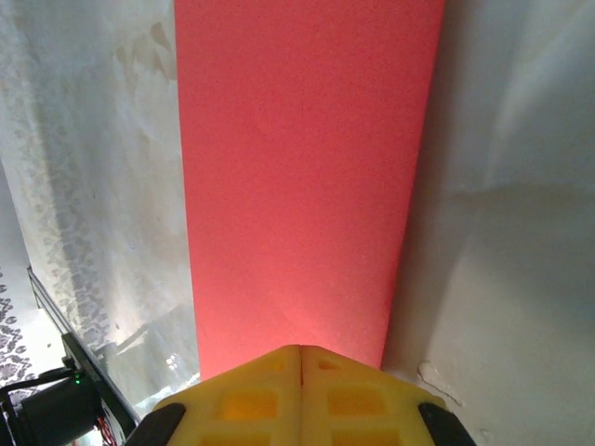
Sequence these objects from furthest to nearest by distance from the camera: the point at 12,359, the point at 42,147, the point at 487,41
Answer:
the point at 12,359 → the point at 42,147 → the point at 487,41

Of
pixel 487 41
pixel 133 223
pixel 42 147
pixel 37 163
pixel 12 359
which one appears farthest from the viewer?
pixel 12 359

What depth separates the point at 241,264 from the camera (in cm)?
13.1

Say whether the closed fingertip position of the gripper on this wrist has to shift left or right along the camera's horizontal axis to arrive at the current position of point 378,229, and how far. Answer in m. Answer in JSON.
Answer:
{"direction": "right", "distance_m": 0.018}

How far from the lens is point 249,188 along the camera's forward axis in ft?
0.382

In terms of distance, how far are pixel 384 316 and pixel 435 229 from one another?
2.7 cm

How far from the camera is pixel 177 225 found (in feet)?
0.536

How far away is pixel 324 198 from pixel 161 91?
0.293ft

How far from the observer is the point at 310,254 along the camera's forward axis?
10.4 cm

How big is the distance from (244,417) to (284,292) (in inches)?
1.97

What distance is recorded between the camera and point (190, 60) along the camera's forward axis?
122 mm

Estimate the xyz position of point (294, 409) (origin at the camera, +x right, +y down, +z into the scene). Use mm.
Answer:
(-1, 31, 63)

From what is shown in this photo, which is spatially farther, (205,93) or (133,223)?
(133,223)

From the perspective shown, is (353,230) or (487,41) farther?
(353,230)

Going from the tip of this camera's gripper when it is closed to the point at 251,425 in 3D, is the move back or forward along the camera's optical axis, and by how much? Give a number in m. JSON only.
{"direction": "back", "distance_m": 0.035}

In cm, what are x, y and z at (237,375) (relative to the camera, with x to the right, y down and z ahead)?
(-1.2, 3.0, 7.4)

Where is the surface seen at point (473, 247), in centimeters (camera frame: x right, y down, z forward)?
(3.5, 0.4, 7.2)

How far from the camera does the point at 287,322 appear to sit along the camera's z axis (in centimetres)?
12.0

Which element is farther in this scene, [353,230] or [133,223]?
[133,223]

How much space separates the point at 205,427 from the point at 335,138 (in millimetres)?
66

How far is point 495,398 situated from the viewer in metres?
0.077

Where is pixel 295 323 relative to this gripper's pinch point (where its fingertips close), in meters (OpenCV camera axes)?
(-0.001, -0.004, 0.024)

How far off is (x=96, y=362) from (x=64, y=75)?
29.7cm

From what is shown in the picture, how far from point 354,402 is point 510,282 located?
0.126 feet

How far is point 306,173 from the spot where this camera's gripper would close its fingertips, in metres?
0.050

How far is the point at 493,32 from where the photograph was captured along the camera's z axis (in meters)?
0.060

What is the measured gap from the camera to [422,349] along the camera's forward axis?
0.287ft
